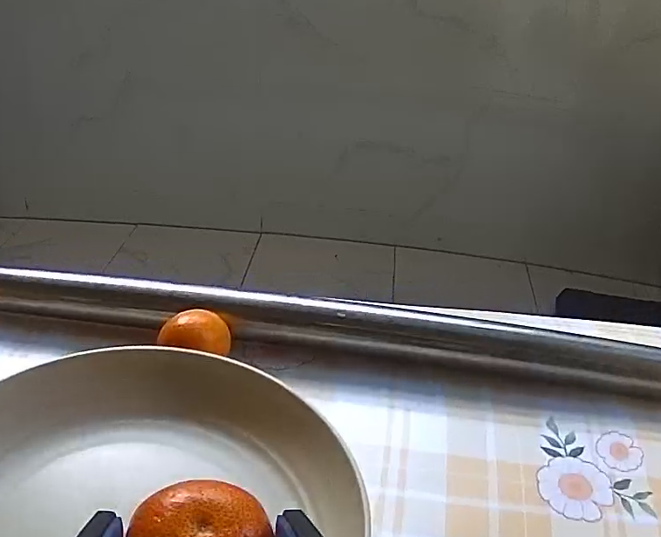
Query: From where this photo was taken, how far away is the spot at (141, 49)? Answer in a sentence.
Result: The camera is separated from the spot at (141, 49) by 50 inches.
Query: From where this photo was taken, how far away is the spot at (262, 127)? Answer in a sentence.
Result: The camera is separated from the spot at (262, 127) by 52 inches.
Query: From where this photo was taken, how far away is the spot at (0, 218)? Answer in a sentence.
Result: The camera is separated from the spot at (0, 218) by 59 inches.
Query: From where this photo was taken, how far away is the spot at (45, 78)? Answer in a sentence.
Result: The camera is separated from the spot at (45, 78) by 51 inches.
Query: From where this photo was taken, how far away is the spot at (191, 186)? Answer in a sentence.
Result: The camera is separated from the spot at (191, 186) by 56 inches.
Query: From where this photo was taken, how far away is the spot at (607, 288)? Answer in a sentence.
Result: The camera is separated from the spot at (607, 288) by 53 inches.
